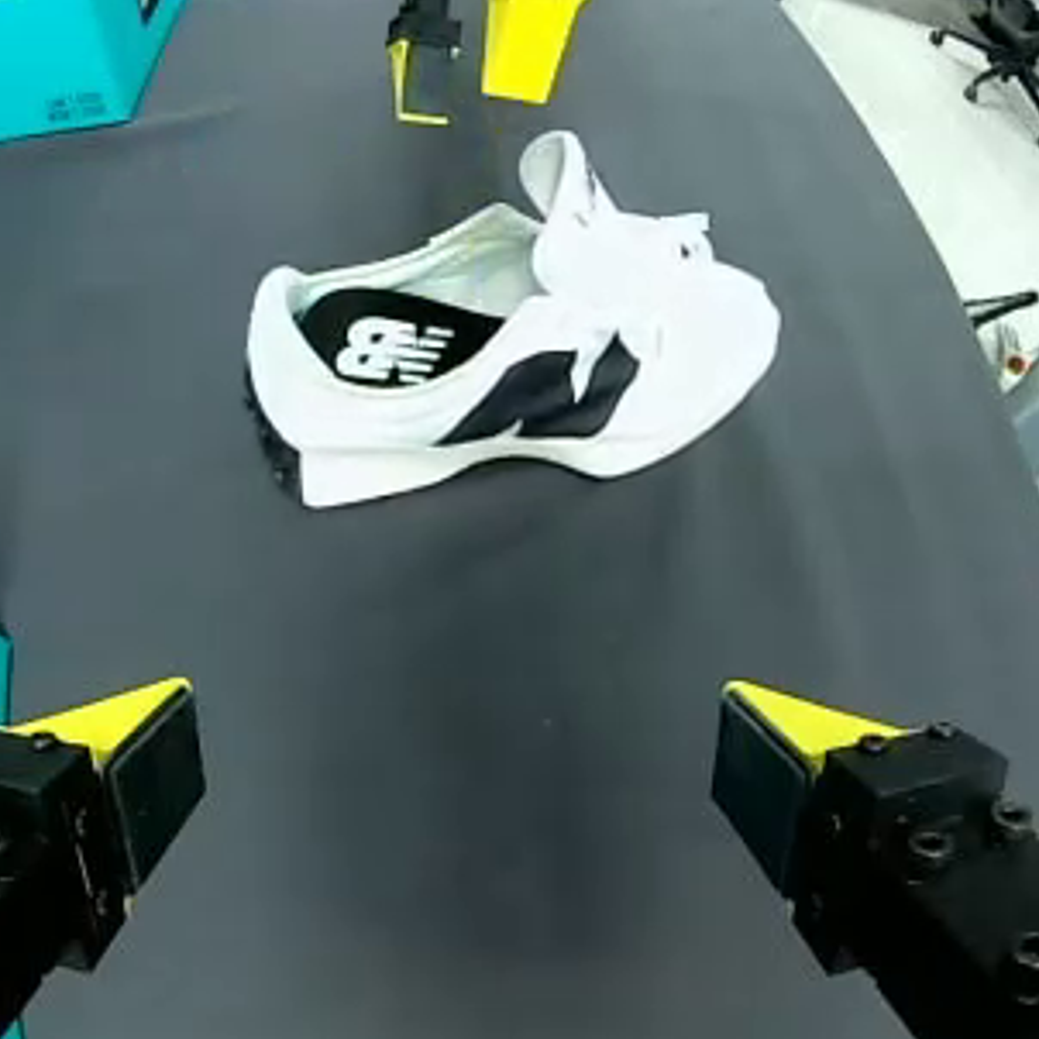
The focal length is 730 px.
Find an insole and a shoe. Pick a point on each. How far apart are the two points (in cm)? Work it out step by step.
Insole: at (380, 335), depth ≈ 33.7 cm
Shoe: at (586, 342), depth ≈ 33.1 cm
Offset across the image ≈ 9.6 cm
Depth offset = 33.7 - 33.1 = 0.6 cm
Straight-line distance = √(offset across the image² + depth offset²) = √(9.6² + 0.6²) = 9.6 cm
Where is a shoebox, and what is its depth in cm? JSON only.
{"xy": [22, 22], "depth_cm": 39.7}
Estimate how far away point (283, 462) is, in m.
0.367
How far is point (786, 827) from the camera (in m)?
0.072
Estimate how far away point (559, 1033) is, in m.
0.245
